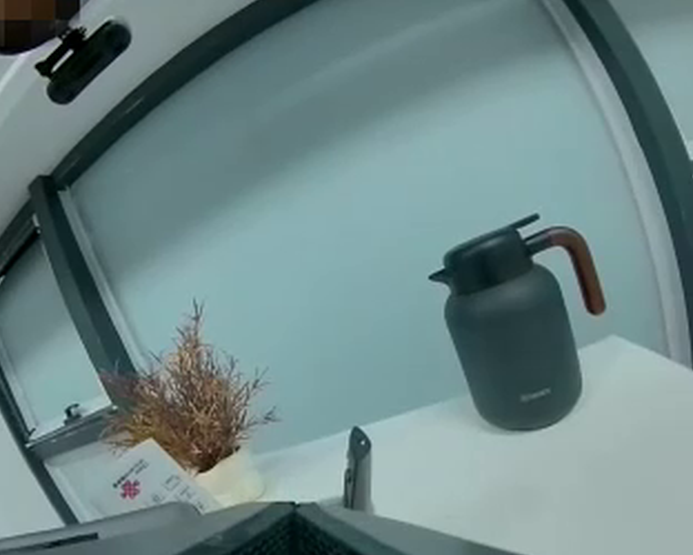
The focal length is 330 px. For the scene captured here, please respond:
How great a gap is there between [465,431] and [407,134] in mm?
696

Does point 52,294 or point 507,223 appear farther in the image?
point 52,294

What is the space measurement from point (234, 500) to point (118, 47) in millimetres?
536

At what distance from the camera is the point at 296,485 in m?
0.402

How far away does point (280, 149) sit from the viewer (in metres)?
0.871

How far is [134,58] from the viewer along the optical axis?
0.758 m

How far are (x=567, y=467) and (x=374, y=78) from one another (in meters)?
0.895

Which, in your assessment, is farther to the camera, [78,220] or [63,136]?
[78,220]

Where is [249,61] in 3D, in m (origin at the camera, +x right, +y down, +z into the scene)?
(-0.254, -0.625, 0.872)

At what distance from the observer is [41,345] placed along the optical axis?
1.052 metres

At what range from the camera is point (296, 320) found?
886mm

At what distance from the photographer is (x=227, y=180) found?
898 millimetres

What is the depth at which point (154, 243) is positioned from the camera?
945mm

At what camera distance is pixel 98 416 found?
963mm

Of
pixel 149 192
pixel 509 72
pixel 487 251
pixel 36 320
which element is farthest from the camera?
pixel 36 320

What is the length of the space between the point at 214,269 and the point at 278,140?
0.398 metres

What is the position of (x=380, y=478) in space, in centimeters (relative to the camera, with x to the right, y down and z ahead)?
(4.8, 24.1, 36.0)

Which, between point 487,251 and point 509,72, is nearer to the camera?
point 487,251

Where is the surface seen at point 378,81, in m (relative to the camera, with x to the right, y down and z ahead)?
(0.090, -0.503, 0.826)

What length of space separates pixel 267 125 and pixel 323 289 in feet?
1.541

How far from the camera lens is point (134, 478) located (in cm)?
14.3

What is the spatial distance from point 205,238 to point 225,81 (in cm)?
46.5

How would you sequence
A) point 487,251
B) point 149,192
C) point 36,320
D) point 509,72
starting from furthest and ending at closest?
point 36,320, point 149,192, point 509,72, point 487,251
